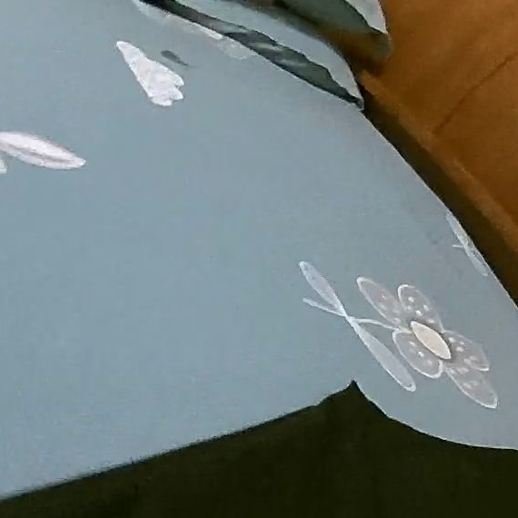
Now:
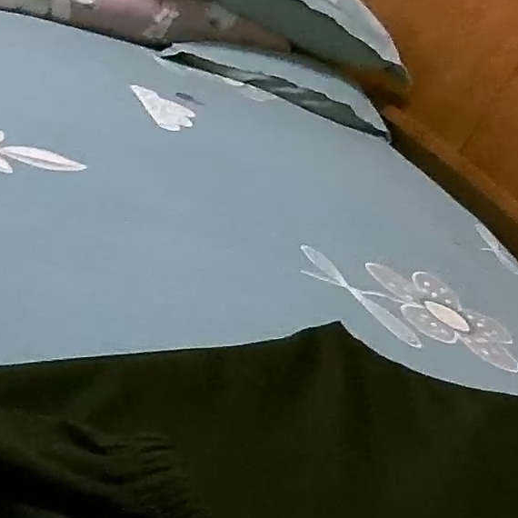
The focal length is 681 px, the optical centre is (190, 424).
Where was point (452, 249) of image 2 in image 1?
[428, 250]
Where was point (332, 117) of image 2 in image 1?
[309, 80]
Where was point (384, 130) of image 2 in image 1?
[358, 97]
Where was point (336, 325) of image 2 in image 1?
[352, 389]
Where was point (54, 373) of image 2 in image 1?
[99, 495]
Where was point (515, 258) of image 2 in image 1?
[482, 256]
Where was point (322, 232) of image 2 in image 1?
[315, 239]
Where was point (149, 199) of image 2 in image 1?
[151, 207]
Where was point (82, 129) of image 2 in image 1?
[72, 104]
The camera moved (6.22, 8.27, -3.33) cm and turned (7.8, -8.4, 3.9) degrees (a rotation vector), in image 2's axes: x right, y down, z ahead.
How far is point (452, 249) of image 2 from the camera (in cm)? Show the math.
Same point in image 1: (428, 250)
Lens distortion: too large to triangulate
Depth by eye ~ 74.1 cm
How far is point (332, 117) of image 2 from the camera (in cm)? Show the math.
Same point in image 1: (309, 80)
Lens distortion: too large to triangulate
Depth by eye ~ 104.1 cm
